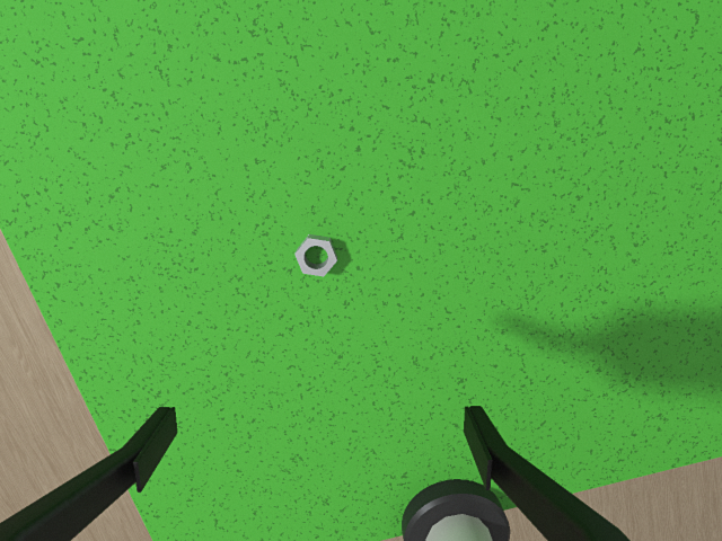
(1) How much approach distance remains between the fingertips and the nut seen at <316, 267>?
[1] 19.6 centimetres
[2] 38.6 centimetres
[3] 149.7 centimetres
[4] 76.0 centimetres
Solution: 1
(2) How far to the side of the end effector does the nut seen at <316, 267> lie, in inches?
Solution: 0.6 inches to the left
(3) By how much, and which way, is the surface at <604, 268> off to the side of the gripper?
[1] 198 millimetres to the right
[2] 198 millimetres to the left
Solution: 1
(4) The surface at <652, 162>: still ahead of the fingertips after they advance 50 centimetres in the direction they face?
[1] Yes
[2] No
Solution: 2
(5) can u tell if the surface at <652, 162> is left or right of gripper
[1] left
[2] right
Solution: 2
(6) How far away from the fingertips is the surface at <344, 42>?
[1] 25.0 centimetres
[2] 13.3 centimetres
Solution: 1
